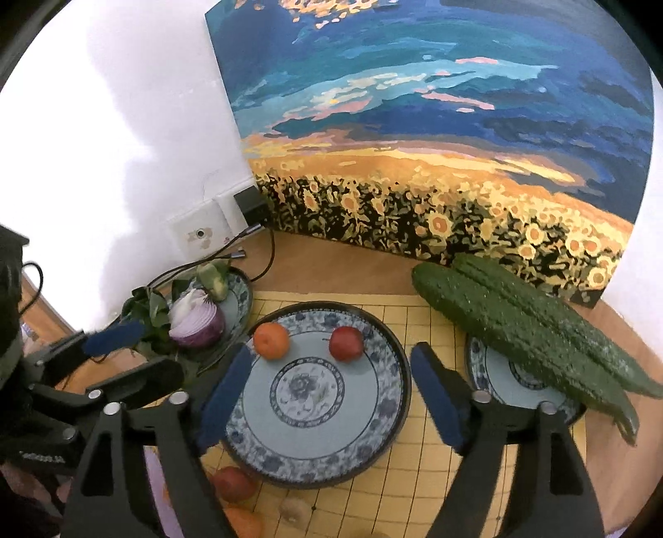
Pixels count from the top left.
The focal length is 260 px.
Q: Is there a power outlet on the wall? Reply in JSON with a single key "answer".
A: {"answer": "yes"}
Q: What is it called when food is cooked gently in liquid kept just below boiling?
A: Simmering
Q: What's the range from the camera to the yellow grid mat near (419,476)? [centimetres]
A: 13.6
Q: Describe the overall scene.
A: A wooden surface holds a yellow mat with a grid pattern, several blue-and-white plates, and assorted produce, including two long green vegetables on the right. A colourful painting leans against the white wall behind, and dark gripper parts with blue pads reach in from the front.
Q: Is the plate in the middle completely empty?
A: No, two round items are on it.
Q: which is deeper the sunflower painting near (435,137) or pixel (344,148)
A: pixel (344,148)
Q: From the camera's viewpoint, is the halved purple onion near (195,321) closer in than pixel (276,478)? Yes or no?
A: No.
